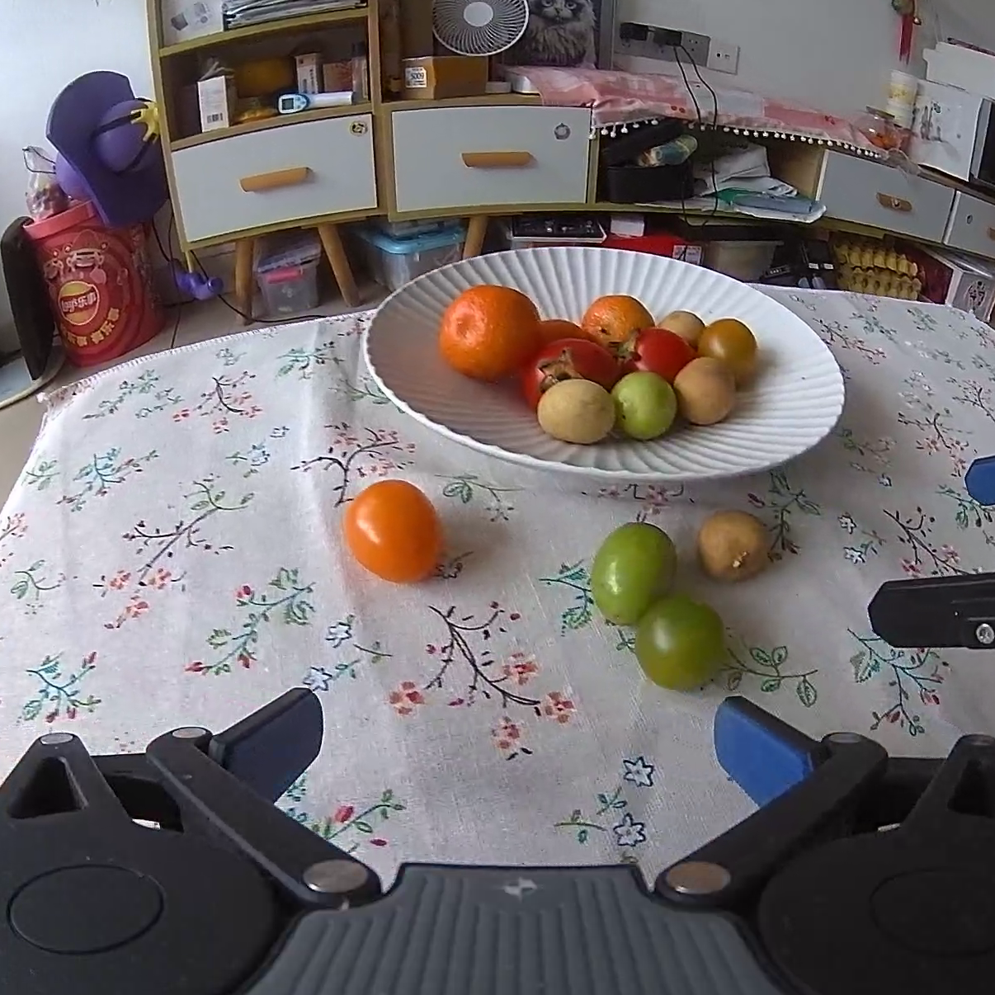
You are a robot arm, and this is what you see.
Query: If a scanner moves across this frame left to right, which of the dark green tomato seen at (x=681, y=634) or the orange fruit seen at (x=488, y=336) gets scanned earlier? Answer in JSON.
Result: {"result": "the orange fruit"}
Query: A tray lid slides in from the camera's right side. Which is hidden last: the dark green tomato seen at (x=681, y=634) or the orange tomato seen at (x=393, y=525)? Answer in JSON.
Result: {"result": "the orange tomato"}
